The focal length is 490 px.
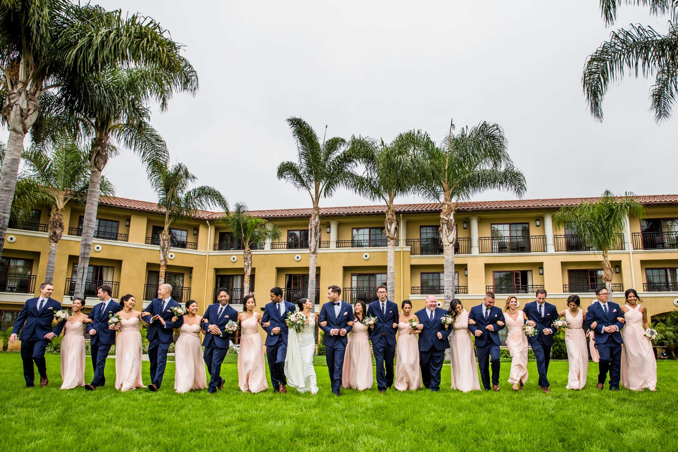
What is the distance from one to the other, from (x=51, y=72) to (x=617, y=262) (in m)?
29.1

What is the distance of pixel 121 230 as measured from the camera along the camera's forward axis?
31984 millimetres

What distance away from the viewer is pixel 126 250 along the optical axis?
100 ft

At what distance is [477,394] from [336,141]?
1742 centimetres

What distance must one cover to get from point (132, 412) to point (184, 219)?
74.2 feet

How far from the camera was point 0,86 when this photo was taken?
1364 centimetres

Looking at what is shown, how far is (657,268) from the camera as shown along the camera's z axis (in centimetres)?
2845

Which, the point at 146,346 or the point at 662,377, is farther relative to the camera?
the point at 146,346

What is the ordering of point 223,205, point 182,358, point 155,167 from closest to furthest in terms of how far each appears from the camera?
1. point 182,358
2. point 155,167
3. point 223,205

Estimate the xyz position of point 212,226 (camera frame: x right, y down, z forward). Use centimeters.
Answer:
(-865, 7, 3372)

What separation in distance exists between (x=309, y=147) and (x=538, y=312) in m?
16.4

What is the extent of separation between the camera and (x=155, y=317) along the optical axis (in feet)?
31.2

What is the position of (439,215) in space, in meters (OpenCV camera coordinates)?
(6.40, -0.64, 31.45)

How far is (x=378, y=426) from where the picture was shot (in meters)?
6.52

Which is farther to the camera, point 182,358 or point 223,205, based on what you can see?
point 223,205

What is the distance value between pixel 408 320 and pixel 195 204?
1955 centimetres

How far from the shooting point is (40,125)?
14.9 meters

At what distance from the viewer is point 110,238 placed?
3158 centimetres

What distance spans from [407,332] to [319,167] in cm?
1524

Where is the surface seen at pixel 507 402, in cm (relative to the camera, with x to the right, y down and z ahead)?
(273, 286, 803)

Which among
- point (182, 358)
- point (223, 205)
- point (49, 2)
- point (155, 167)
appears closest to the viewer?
point (182, 358)

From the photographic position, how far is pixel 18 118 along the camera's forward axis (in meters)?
10.9
